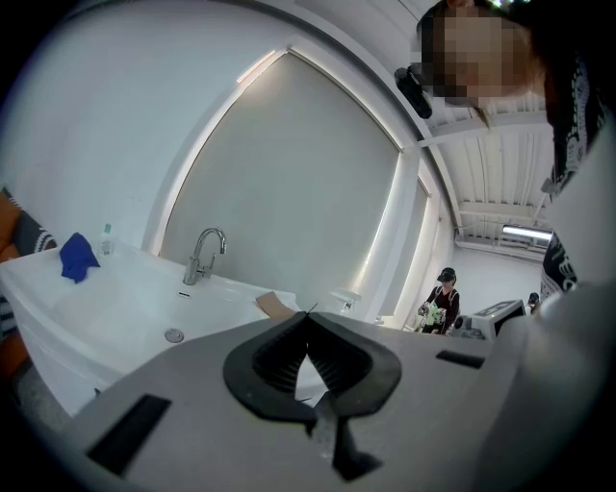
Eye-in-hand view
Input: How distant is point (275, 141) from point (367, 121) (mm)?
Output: About 1036mm
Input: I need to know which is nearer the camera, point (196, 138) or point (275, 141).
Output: Point (196, 138)
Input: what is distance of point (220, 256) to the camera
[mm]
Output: About 747mm
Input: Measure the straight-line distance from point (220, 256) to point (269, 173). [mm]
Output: About 556mm
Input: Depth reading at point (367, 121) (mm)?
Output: About 1125mm
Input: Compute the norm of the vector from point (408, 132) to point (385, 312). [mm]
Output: About 2287mm
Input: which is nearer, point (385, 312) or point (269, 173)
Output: Point (269, 173)
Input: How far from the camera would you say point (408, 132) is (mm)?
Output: About 1202mm
